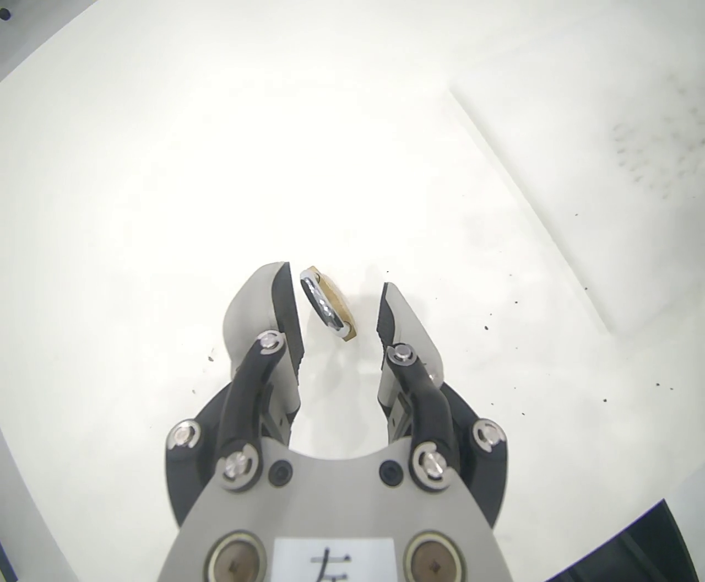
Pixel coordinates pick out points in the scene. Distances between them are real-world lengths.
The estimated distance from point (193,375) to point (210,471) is 13 cm.
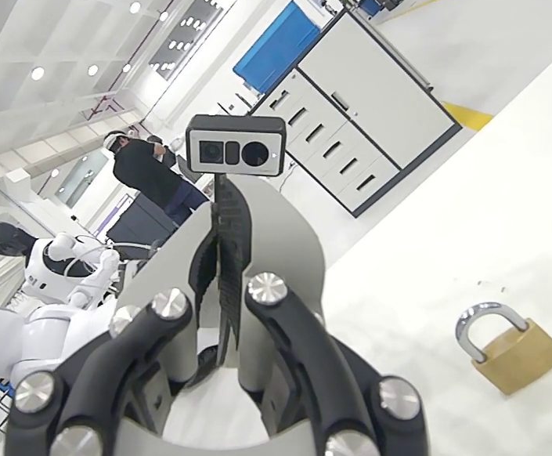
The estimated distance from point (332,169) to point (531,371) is 208 cm.
